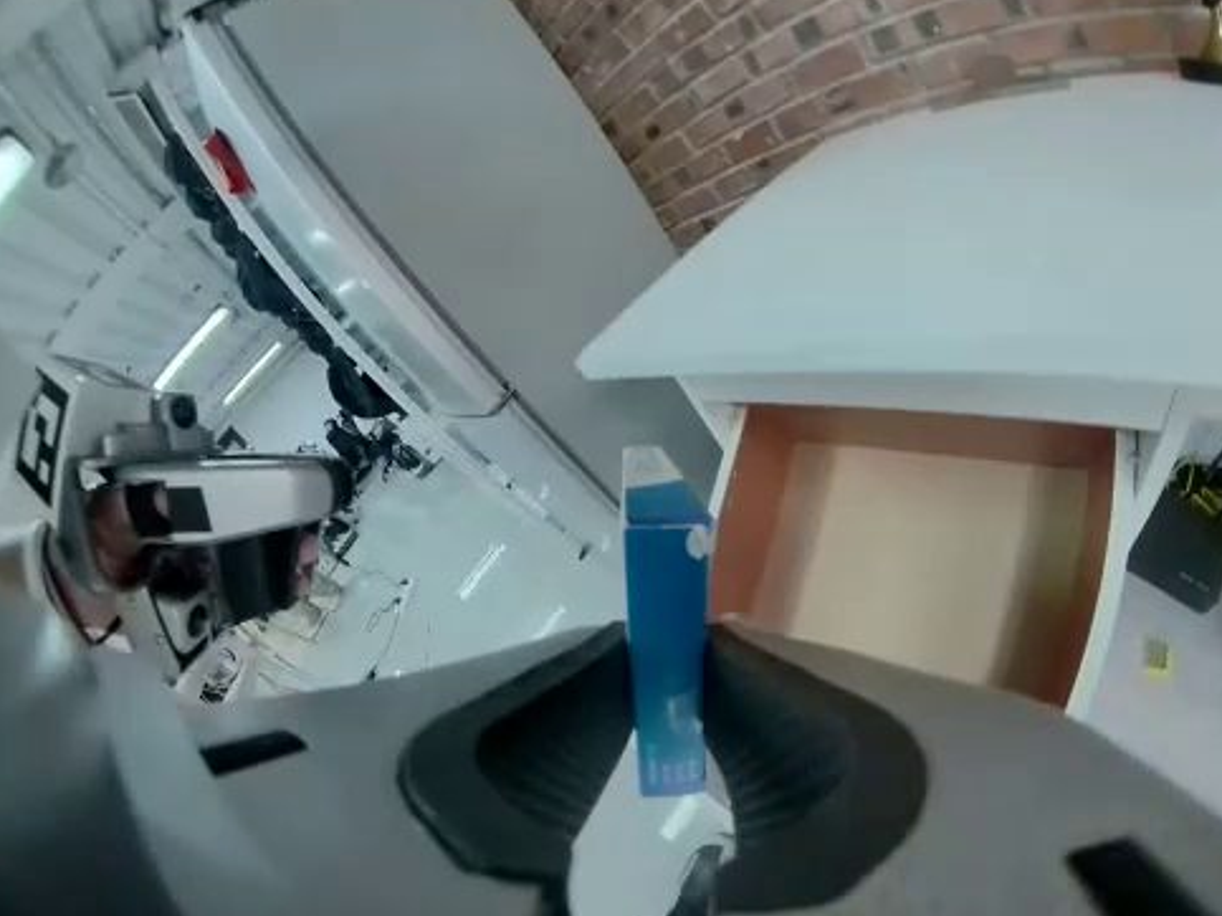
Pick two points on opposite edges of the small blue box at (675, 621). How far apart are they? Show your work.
True size ≈ 2.1 cm
Edge pixels: (626, 621), (707, 621)
Size in pixels = 707 − 626 = 81 px
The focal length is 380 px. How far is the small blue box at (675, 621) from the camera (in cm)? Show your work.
Distance = focal length × true size ÷ size in pixels = 380 × 2.1 ÷ 81 = 9.9 cm
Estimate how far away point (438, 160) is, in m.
0.459
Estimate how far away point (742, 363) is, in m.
0.168
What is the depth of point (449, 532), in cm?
222.3
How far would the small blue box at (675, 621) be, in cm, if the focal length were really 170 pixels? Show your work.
Distance = focal length × true size ÷ size in pixels = 170 × 2.1 ÷ 81 = 4.4 cm
